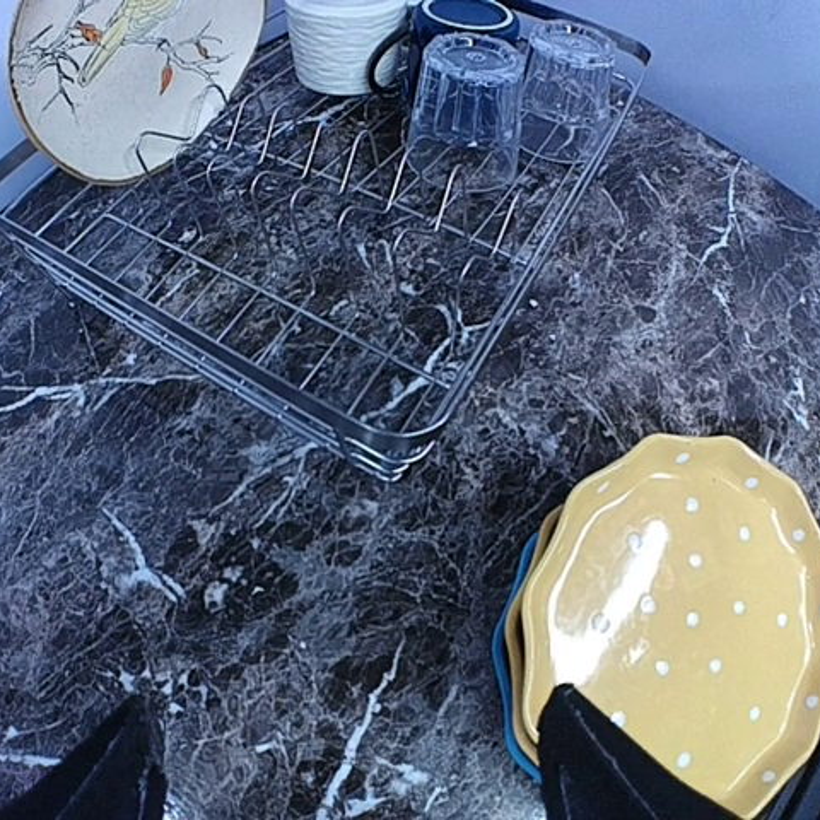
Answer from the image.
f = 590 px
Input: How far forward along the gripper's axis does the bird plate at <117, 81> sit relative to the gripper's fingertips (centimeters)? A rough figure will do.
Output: 29 cm
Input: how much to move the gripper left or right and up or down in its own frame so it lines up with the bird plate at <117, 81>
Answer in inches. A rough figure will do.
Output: left 6 in, up 6 in
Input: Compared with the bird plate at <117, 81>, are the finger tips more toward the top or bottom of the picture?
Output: bottom
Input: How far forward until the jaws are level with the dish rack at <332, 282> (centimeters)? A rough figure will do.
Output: 32 cm
